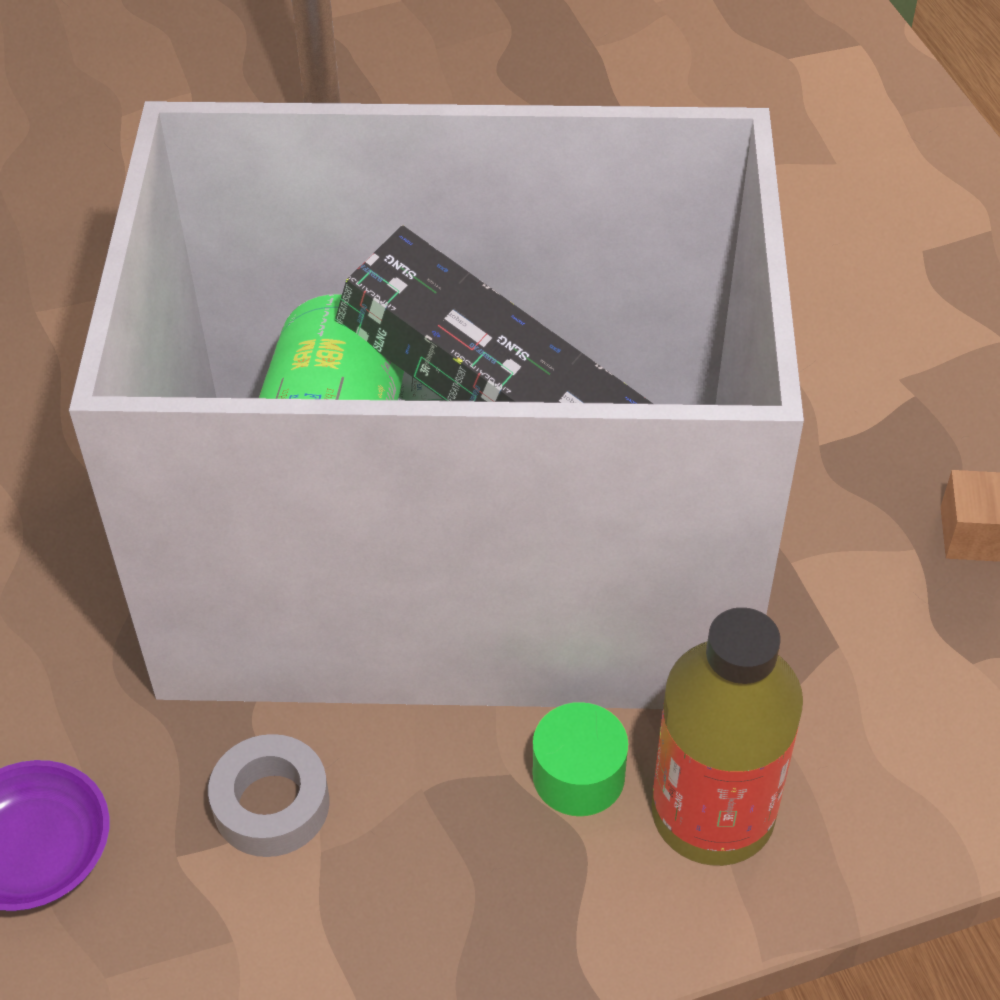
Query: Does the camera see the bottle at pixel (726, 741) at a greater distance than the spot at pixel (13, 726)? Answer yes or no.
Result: no
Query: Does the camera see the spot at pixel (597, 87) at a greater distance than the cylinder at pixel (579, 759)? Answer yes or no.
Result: yes
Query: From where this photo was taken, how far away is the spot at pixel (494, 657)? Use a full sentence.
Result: From where the picture was taken, the spot at pixel (494, 657) is about 843 mm away.
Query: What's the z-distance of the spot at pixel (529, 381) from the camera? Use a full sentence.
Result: From the look of it, the spot at pixel (529, 381) is 821 mm from the camera.
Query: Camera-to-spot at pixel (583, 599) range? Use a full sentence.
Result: Along the camera's viewing axis, the spot at pixel (583, 599) is 804 mm out.
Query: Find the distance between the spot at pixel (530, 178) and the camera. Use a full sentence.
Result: From the viewpoint of this photo, the spot at pixel (530, 178) is 856 mm away.
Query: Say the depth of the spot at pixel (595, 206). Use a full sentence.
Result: The camera's distance to the spot at pixel (595, 206) comes out to 869 mm.
